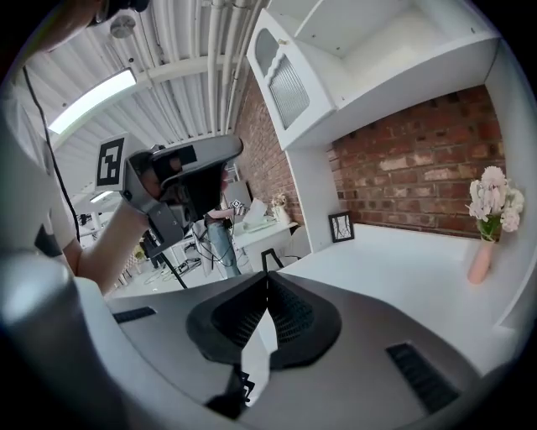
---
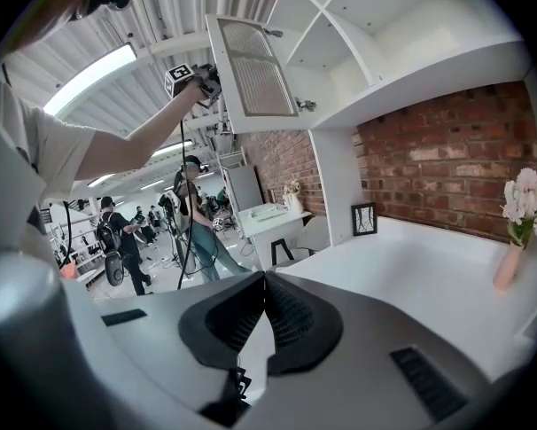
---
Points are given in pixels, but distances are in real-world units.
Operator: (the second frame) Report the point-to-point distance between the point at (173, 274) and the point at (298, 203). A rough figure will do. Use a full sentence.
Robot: The segment joining the point at (173, 274) and the point at (298, 203) has a length of 268 centimetres.
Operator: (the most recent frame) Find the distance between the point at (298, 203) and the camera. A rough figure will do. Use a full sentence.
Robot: The distance from the camera to the point at (298, 203) is 121 centimetres.
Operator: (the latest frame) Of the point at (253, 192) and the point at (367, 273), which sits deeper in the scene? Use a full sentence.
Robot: From the camera's viewpoint, the farther of the point at (253, 192) and the point at (367, 273) is the point at (253, 192).
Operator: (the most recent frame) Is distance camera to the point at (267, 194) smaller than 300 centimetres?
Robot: yes
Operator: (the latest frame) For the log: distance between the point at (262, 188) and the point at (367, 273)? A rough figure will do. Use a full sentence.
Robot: The segment joining the point at (262, 188) and the point at (367, 273) has a length of 238 centimetres.
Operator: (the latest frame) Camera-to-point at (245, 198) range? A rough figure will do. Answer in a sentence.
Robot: The camera's distance to the point at (245, 198) comes out to 259 centimetres.
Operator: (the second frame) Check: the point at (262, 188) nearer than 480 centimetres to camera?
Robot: yes
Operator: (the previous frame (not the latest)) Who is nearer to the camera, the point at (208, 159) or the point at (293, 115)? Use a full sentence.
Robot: Out of the point at (208, 159) and the point at (293, 115), closest to the camera is the point at (208, 159).
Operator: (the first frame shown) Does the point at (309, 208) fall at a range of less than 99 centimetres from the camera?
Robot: yes
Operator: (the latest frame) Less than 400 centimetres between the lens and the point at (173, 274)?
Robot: yes
